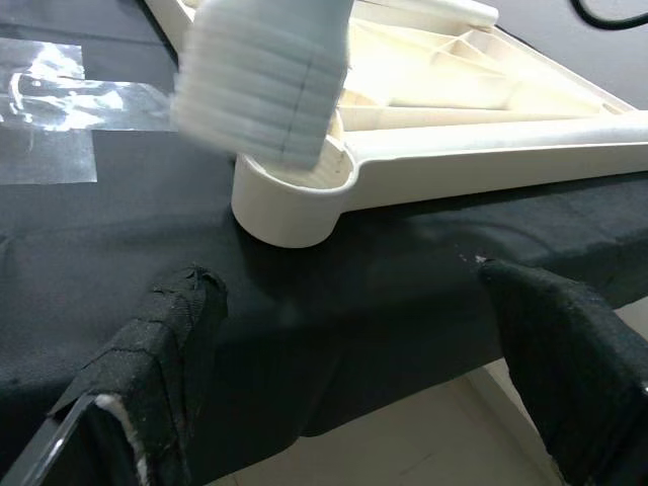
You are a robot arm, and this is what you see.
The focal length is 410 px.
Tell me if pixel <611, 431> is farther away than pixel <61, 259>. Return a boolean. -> False
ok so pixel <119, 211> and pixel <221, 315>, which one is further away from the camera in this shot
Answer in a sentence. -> I'd go with pixel <119, 211>.
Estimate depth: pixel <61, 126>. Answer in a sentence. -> I'd estimate 199 millimeters.
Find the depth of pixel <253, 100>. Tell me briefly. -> Approximately 122 millimeters.
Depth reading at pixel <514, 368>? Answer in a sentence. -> It's 88 millimeters away.
